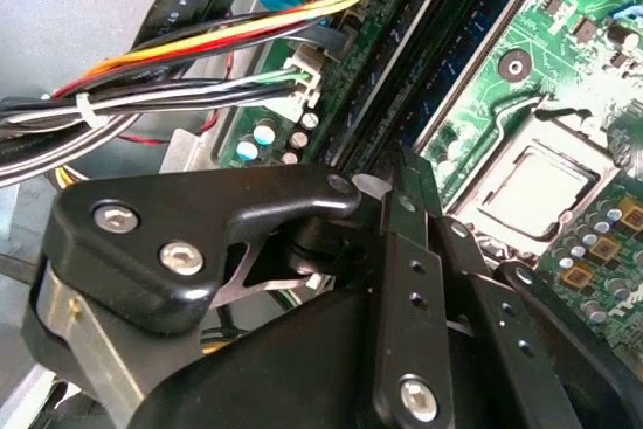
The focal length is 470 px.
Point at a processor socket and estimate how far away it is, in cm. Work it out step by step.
Location: (533, 185)
Endpoints: (487, 234), (583, 135)
Apparent span = sqrt((583 - 487)^2 + (234 - 135)^2) = 138 px
Real span ≈ 5.5 cm
Distance = focal length * real span / apparent span = 470 * 5.5 / 138 = 18.7 cm
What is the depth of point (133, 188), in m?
0.08
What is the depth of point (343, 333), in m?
0.08
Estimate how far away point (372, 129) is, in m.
0.17
